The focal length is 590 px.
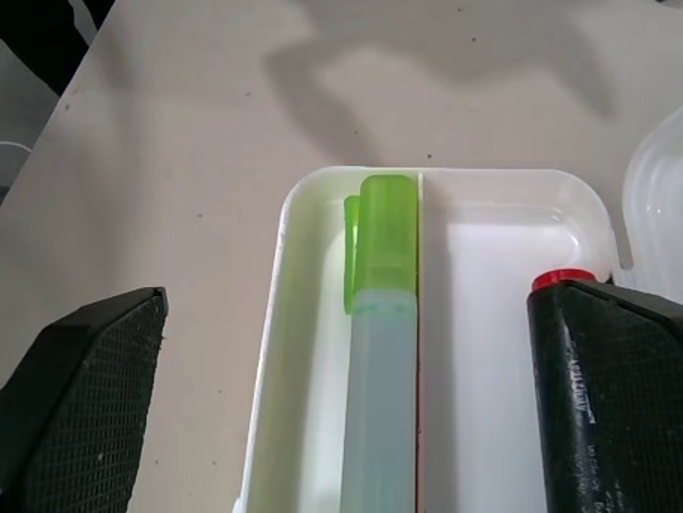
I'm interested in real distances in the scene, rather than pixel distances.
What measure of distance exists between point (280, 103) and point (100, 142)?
0.07 meters

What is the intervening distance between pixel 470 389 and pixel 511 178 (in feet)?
0.23

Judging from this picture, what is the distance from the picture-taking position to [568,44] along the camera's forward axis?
0.24 m

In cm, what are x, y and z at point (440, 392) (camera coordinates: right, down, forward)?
(2.8, 3.9, 16.9)

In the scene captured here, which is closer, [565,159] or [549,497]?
[549,497]

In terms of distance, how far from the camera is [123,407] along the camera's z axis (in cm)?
7.9

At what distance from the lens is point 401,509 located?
143mm

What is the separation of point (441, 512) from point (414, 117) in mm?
142

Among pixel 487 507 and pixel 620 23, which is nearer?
pixel 487 507

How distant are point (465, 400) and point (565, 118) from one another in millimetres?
118

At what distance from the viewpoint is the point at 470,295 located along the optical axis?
18.4 centimetres

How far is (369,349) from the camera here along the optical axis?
0.16m

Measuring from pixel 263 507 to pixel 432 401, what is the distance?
0.05 meters

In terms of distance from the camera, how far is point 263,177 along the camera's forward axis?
0.714 feet

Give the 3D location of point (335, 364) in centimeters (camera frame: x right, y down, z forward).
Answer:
(-0.2, 3.2, 17.8)

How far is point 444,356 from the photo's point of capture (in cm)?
17.4

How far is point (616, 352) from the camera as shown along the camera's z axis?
8.6cm

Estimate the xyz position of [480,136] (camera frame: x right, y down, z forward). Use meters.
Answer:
(0.051, -0.044, 0.221)

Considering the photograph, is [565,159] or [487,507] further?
[565,159]

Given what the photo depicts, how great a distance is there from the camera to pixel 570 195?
0.19 metres

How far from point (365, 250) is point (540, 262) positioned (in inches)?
2.21
